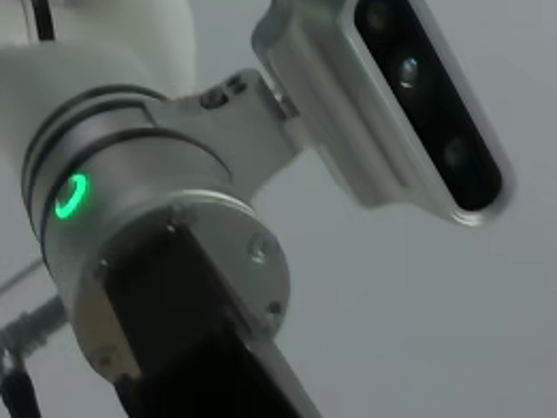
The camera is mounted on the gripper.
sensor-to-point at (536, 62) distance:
787 millimeters.
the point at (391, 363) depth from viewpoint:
798 millimeters.
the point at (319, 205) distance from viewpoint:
773 millimeters.
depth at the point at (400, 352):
798 millimeters.
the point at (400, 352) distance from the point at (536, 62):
197 millimeters.
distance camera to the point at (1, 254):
742 millimeters.
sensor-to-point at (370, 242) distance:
783 millimeters.
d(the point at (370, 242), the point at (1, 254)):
219 millimeters.
